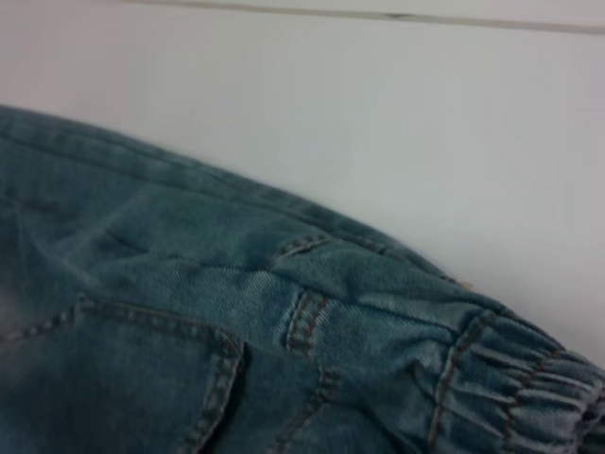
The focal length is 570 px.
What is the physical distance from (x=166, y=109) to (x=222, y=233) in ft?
0.353

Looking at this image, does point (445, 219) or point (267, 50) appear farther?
point (267, 50)

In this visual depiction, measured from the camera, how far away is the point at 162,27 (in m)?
0.381

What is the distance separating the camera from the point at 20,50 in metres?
0.415

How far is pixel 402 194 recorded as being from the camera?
277 millimetres

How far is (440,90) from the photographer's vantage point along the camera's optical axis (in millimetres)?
297

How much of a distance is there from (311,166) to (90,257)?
12.5 centimetres

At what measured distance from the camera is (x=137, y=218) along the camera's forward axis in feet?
1.001

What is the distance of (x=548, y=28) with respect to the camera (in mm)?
294

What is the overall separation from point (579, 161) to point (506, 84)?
0.180 ft

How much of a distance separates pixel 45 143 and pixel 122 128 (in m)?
0.051

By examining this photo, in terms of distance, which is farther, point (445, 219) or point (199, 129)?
point (199, 129)

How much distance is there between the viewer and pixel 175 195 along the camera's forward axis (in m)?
0.308

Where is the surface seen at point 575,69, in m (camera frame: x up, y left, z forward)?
(0.077, -0.129, 0.280)

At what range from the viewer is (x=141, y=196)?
0.314m

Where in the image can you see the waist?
[511,378]

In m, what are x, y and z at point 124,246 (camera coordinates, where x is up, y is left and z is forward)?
(-0.009, 0.096, 0.299)
